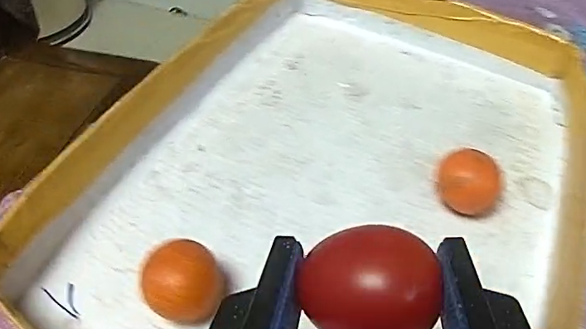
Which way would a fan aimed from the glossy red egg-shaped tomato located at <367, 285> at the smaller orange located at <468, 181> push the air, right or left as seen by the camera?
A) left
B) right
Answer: B)
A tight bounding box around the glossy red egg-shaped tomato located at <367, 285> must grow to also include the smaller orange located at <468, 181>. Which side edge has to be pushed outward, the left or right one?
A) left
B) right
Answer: B)
